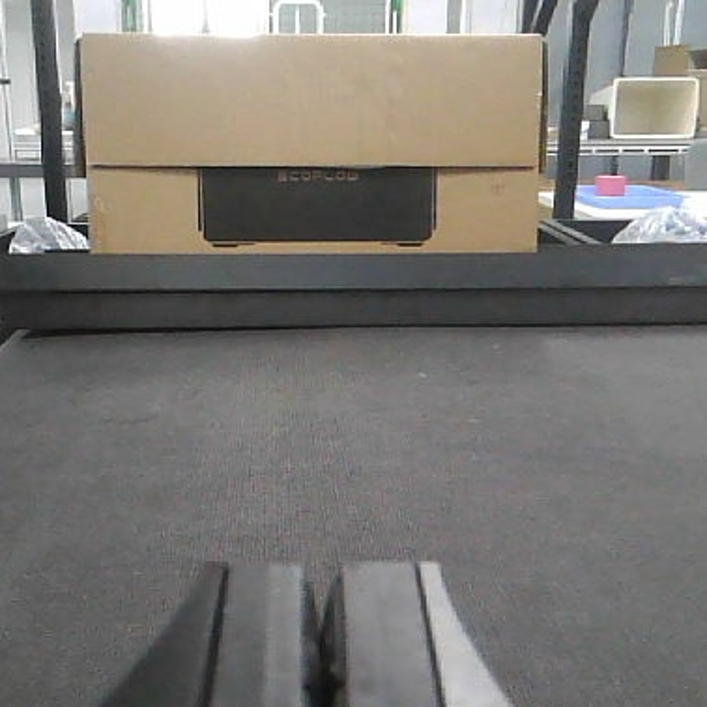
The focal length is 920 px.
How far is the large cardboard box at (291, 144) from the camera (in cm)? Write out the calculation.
Actual size ≈ 50.5 cm
Edges: (85, 144), (539, 144)
Size in the image = 539 - 85 = 454 px
Distance = focal length * actual size / size in the image = 920 * 50.5 / 454 = 102.3 cm
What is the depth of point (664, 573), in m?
0.459
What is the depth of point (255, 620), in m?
0.096
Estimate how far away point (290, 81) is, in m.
0.993
